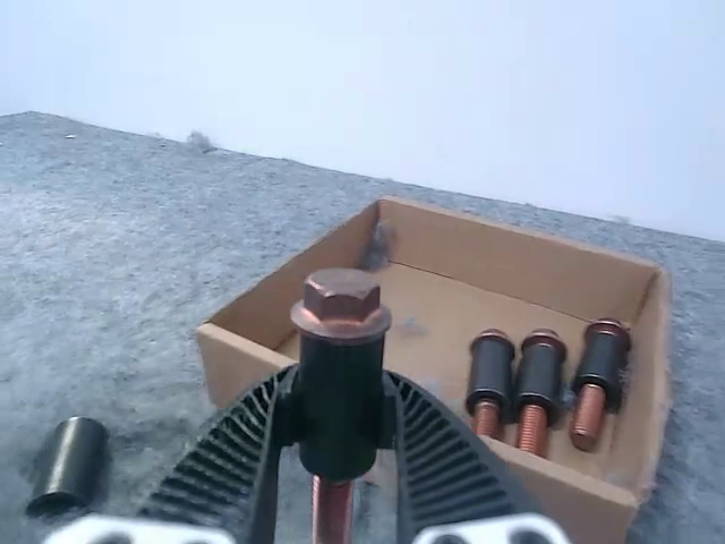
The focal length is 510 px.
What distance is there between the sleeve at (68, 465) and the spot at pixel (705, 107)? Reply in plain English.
A string stretched from the sleeve at (68, 465) to the spot at pixel (705, 107) would measure 391 mm.

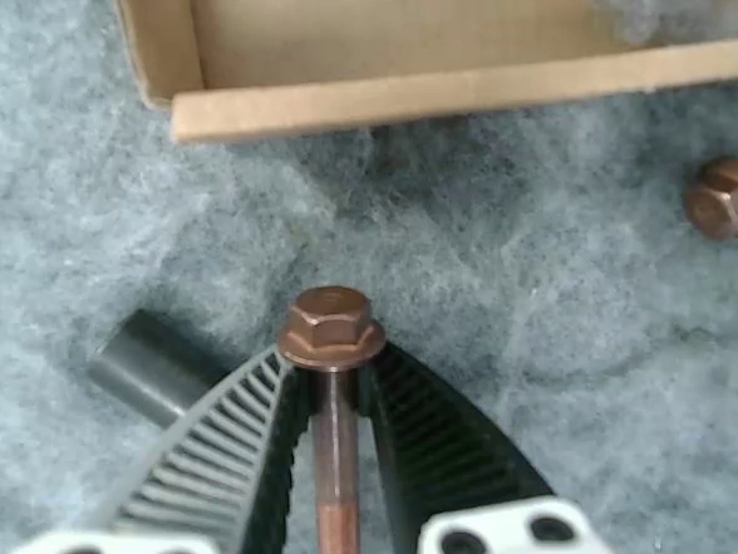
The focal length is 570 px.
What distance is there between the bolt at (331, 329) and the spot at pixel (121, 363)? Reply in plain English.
A string stretched from the bolt at (331, 329) to the spot at pixel (121, 363) would measure 46 mm.

